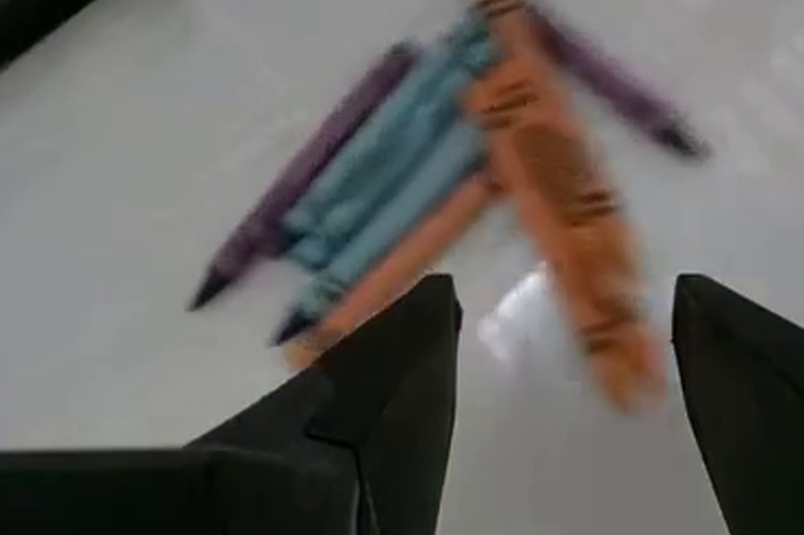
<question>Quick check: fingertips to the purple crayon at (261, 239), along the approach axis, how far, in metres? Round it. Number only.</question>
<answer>0.08</answer>
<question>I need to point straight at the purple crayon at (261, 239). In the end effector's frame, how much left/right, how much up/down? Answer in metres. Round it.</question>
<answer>left 0.07 and down 0.02</answer>
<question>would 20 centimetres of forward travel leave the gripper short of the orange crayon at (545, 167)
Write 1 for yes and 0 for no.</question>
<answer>0</answer>
